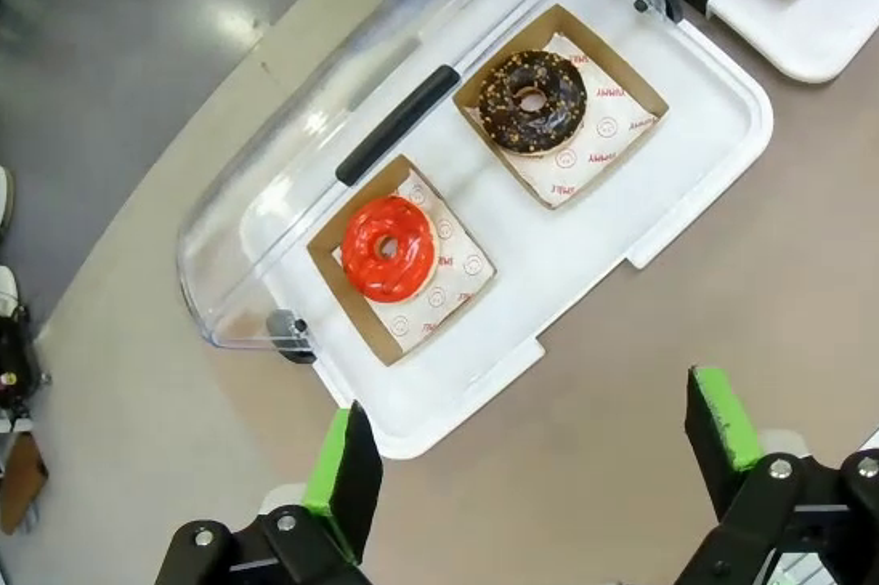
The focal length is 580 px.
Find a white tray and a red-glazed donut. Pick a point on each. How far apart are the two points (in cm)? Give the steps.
White tray: at (550, 255), depth ≈ 47.9 cm
Red-glazed donut: at (387, 274), depth ≈ 49.3 cm
Gap in the image plane ≈ 13.9 cm
Depth gap = 49.3 - 47.9 = 1.4 cm
Straight-line distance = sqrt(gap in the image plane^2 + depth gap^2) = sqrt(13.9^2 + 1.4^2) = 14.0 cm
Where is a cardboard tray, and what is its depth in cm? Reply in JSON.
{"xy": [555, 21], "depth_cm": 49.3}
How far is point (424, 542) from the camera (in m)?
0.49
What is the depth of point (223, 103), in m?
1.73
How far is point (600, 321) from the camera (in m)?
0.47
